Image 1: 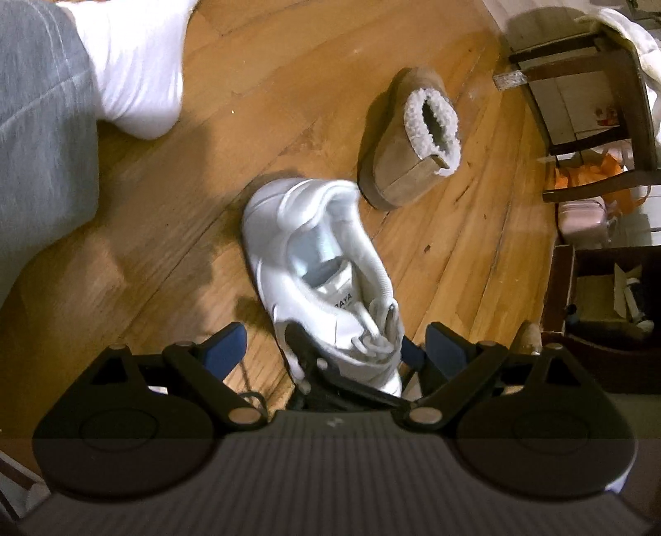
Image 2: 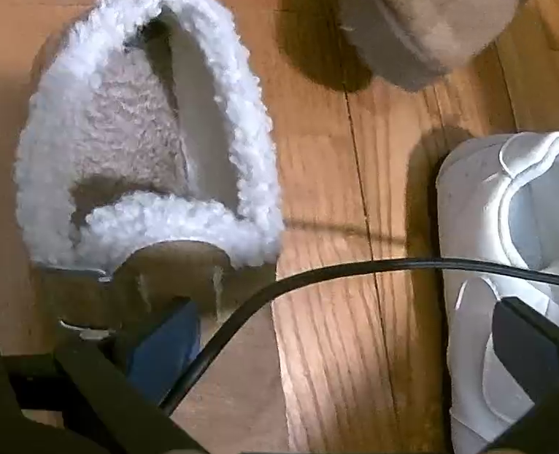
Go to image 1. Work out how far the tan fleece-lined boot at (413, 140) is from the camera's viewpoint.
26.7 cm
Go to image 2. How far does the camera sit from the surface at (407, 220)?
32.0 cm
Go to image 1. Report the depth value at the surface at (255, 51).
24.2 cm
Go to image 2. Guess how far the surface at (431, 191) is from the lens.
33.0 cm
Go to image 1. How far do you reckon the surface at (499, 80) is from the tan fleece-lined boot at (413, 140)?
61.0 cm
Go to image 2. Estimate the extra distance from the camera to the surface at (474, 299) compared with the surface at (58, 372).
17.8 cm
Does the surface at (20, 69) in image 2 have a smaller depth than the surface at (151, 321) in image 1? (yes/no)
No
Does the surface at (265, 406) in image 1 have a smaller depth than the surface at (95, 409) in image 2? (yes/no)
No
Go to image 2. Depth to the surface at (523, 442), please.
6.4 cm
